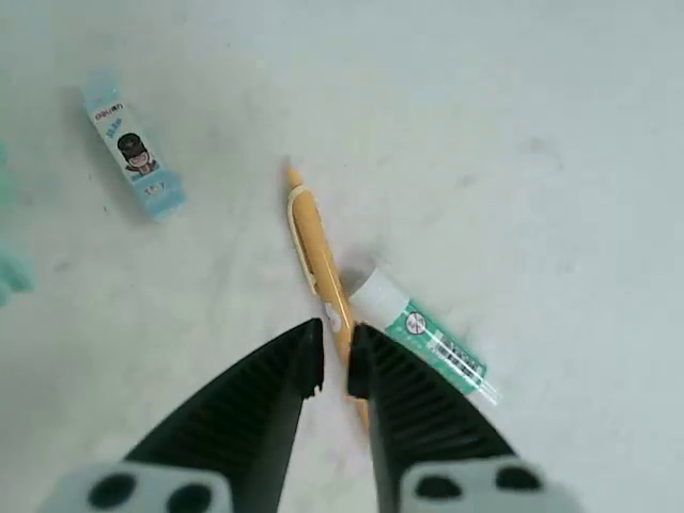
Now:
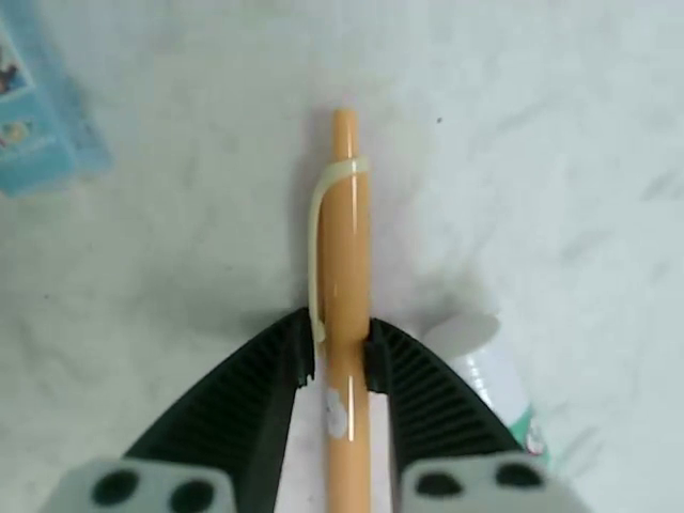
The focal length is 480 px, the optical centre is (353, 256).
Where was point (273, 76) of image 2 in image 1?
[265, 152]
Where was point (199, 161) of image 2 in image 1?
[233, 199]
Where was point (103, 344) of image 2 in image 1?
[190, 309]
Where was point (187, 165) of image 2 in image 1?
[227, 201]
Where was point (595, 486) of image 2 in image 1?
[496, 360]
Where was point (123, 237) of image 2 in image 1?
[197, 245]
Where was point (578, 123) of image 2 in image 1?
[422, 152]
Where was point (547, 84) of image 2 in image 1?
[401, 136]
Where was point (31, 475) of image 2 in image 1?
[149, 405]
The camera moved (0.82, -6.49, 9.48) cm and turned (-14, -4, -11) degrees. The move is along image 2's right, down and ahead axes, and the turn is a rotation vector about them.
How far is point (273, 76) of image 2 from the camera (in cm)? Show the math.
In image 1: (265, 152)
Lens distortion: small
Without the rotation = (265, 152) rotated by (14, 4, 11) degrees = (328, 8)
Parallax in y = 8 − 76 = -68 px
Pixels from centre = 8 − 256 = -248 px
Depth = (focal length × move down − pixels from centre × move ahead) ÷ parallax = (480 × (-6.49) − (-248) × 9.48) ÷ (-68) = (-3115.2 − (-2351.04)) ÷ (-68) = -764.16 ÷ (-68) = 11.2 cm
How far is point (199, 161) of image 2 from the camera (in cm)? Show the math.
In image 1: (233, 199)
Lens distortion: small
Without the rotation = (233, 199) rotated by (14, 4, 11) degrees = (287, 56)
Parallax in y = 56 − 161 = -105 px
Pixels from centre = 56 − 256 = -200 px
Depth = (focal length × move down − pixels from centre × move ahead) ÷ parallax = (480 × (-6.49) − (-200) × 9.48) ÷ (-105) = (-3115.2 − (-1896)) ÷ (-105) = -1219.2 ÷ (-105) = 11.6 cm
